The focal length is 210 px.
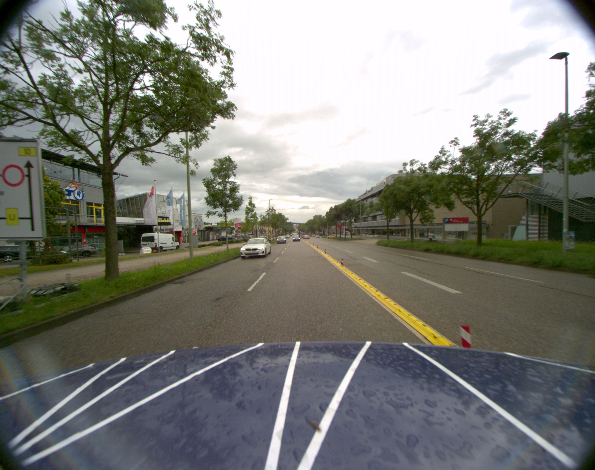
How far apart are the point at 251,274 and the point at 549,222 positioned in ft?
98.4

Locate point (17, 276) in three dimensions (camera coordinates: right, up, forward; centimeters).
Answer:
(-1148, -159, 852)

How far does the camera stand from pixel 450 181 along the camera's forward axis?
1407 centimetres

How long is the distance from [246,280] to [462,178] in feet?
53.9

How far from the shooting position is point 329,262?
11.6 meters

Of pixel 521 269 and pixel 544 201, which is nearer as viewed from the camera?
pixel 521 269

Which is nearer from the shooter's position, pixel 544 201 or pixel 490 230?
pixel 544 201

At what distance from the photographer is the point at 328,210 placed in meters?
68.8

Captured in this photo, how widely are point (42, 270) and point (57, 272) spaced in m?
0.60

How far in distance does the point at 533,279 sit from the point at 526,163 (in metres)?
12.9

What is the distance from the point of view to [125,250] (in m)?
35.1

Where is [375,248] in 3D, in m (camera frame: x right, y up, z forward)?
(8.12, -1.18, 21.99)

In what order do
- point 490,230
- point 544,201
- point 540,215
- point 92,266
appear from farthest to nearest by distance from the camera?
point 490,230 > point 540,215 > point 544,201 > point 92,266

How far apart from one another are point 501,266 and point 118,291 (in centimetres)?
1547

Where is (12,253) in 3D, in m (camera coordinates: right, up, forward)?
(-25.22, -1.39, 18.41)

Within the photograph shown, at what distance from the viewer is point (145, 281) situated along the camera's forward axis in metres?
6.98

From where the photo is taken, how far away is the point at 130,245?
136 feet

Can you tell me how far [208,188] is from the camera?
1642 cm

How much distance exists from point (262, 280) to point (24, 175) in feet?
20.3

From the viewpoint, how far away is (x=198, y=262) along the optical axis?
11.5 metres

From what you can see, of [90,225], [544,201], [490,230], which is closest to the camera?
[544,201]

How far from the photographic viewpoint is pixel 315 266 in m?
10.6

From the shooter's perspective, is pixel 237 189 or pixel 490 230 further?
pixel 490 230
